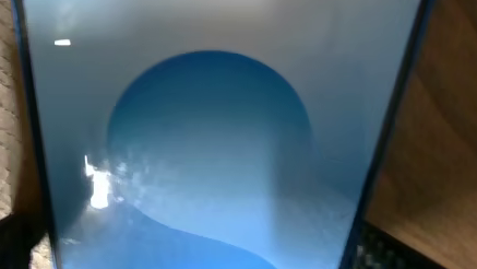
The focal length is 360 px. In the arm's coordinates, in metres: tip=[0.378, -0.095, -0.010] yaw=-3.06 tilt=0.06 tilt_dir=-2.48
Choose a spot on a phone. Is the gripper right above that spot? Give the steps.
Phone: at (218, 27)
Where the gripper would land: (184, 236)
Gap right in the picture: about 0.006 m
Gap up in the picture: about 0.058 m
Picture right, in the arm's axes = (cos(yaw), sin(yaw)) = (cos(-3.06), sin(-3.06)) = (-0.997, -0.082)
Picture up, in the arm's axes = (-sin(yaw), cos(yaw)) = (0.082, -0.997)
Move = gap right * picture right + gap up * picture up = 0.006 * (-0.997, -0.082) + 0.058 * (0.082, -0.997) = (-0.001, -0.058) m
Target = tip + move = (0.378, -0.095) + (-0.001, -0.058) = (0.377, -0.153) m
Length of the move = sqrt((-0.001)^2 + (-0.058)^2) = 0.058 m
Lined up (within 0.02 m)? 0.058 >= 0.02, so no
